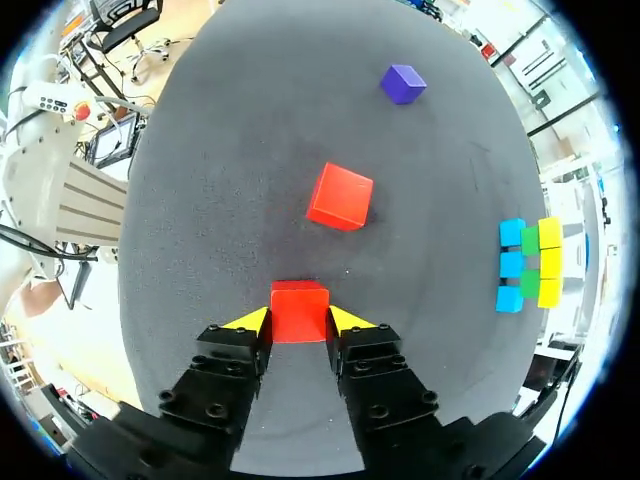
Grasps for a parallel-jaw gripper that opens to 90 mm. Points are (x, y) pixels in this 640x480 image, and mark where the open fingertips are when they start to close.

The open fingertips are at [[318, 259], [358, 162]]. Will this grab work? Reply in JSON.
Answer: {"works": true}

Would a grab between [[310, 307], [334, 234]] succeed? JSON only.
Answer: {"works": false, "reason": "finger_hits_object"}

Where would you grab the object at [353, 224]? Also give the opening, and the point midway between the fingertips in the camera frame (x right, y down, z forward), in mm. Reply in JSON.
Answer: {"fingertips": [[294, 190], [370, 217]], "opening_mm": 53, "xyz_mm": [17, -19, 134]}

